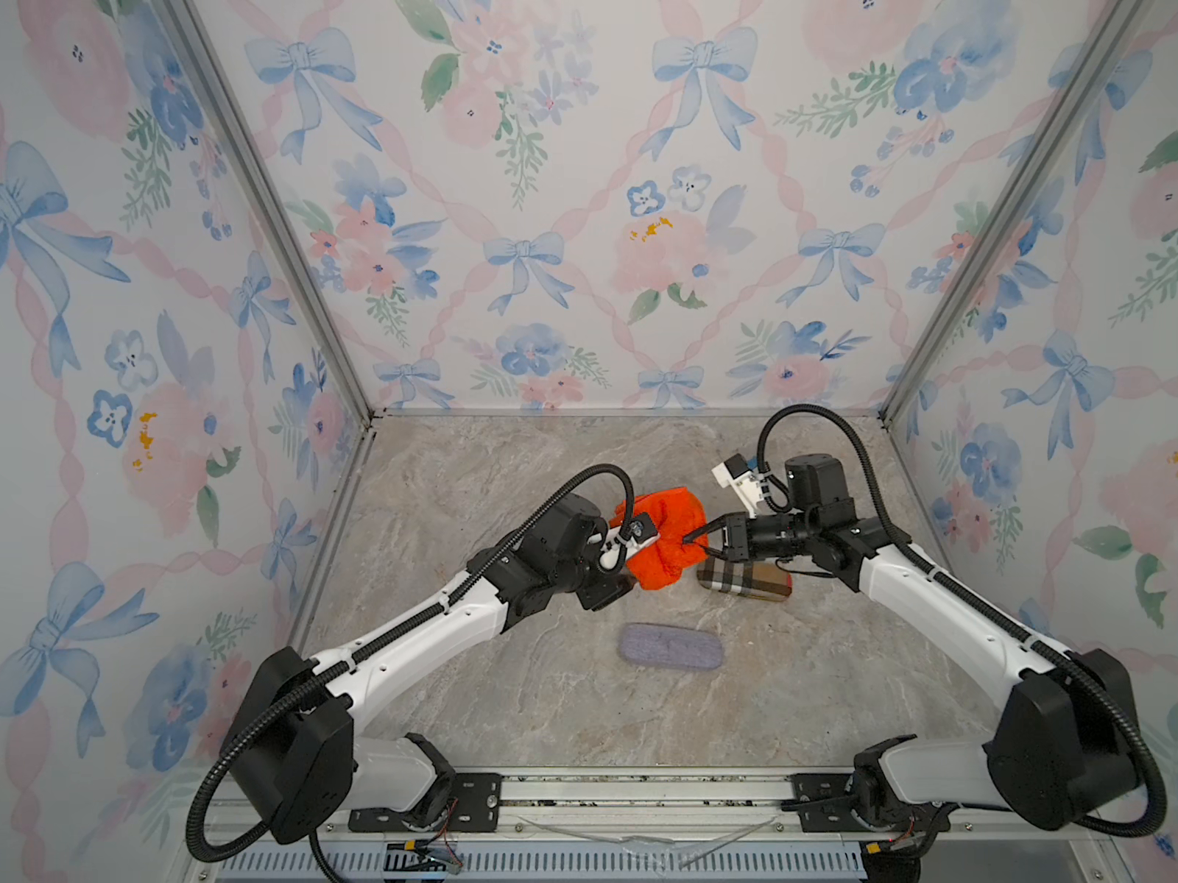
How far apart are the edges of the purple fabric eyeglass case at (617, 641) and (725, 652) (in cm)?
17.1
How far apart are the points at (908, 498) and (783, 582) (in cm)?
37.3
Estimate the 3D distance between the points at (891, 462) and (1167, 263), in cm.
54.9
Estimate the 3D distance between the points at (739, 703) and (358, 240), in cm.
99.8
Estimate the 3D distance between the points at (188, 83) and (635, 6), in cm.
60.7
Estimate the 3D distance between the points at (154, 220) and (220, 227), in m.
0.144
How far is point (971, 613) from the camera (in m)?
0.497
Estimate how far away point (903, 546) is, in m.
0.588
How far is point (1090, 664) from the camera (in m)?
0.436
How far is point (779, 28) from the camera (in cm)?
74.4
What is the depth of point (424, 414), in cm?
123.4
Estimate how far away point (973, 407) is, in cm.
102.2
